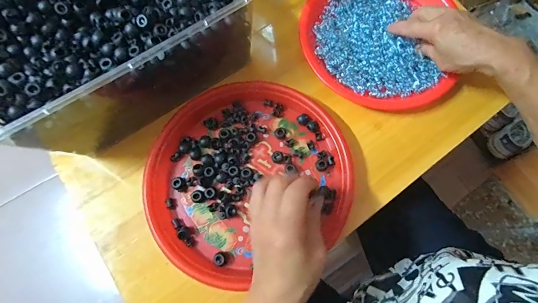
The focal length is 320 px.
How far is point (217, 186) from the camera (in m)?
0.377
